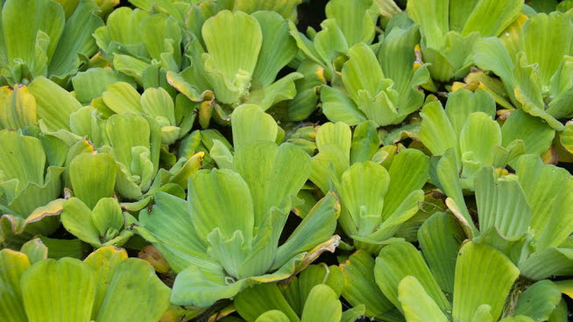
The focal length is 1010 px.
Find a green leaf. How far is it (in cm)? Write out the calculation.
Pixel: (404, 68)
Edges: (398, 28), (410, 112)
Span in pixels = √((410 − 398)² + (112 − 28)²) = 85 px
True span ≈ 7.6 cm
Depth = focal length × true span ÷ span in pixels = 1010 × 7.6 ÷ 85 = 90.3 cm
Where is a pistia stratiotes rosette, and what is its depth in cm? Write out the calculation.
Pixel: (239, 220)
Edges: (173, 268), (309, 170)
Span in pixels = √((309 − 173)² + (268 − 170)²) = 168 px
True span ≈ 12.8 cm
Depth = focal length × true span ÷ span in pixels = 1010 × 12.8 ÷ 168 = 77.0 cm
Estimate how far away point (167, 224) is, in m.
0.772
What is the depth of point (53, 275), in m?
0.711
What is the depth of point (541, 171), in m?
0.774
